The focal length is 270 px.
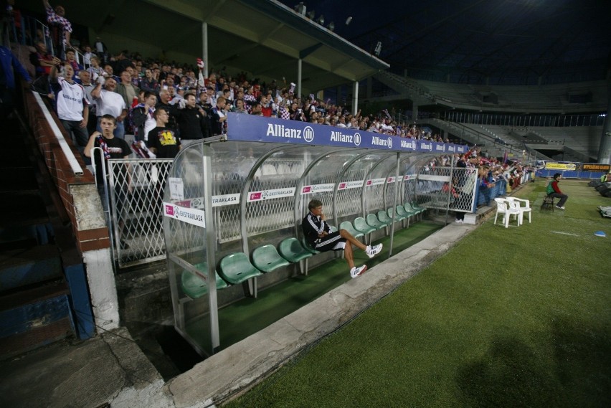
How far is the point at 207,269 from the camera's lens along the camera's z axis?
2783 mm

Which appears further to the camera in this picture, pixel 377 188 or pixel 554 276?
pixel 377 188

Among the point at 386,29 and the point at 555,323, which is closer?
the point at 555,323

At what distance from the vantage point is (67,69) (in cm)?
482

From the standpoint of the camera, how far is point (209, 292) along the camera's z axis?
9.18 ft

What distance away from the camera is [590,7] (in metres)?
29.8

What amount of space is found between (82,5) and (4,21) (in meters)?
5.44

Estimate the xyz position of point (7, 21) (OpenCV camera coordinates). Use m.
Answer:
(-6.19, -3.78, 5.66)

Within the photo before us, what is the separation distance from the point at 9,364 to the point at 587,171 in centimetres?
4318

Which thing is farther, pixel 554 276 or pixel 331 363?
pixel 554 276

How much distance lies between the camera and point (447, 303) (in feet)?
12.1

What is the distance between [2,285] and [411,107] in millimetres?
46454

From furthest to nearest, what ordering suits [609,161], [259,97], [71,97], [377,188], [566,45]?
[566,45] > [609,161] > [259,97] > [377,188] > [71,97]

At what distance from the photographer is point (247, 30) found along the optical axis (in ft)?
40.8

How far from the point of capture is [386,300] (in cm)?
370

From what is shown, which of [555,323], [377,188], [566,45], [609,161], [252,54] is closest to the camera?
[555,323]

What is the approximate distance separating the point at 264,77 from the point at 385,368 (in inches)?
720

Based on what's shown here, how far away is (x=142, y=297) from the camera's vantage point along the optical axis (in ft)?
10.9

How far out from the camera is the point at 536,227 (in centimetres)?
826

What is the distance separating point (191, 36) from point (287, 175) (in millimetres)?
10745

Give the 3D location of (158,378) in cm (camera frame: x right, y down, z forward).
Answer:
(-117, 140, 218)

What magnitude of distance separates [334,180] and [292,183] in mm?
1371

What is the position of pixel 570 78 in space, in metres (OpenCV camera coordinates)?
(43.93, -20.80, 45.19)
